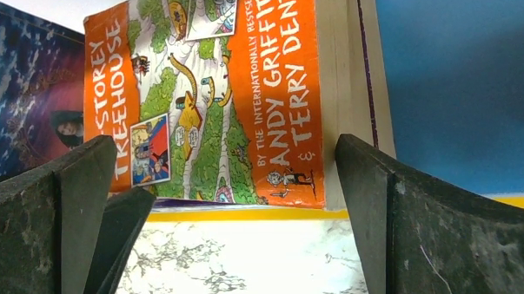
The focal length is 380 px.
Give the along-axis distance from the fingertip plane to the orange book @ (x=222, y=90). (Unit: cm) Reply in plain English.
The approach-axis offset between the TCP and the orange book @ (x=222, y=90) is 3.7 centimetres.
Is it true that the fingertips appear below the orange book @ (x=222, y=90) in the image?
Yes.
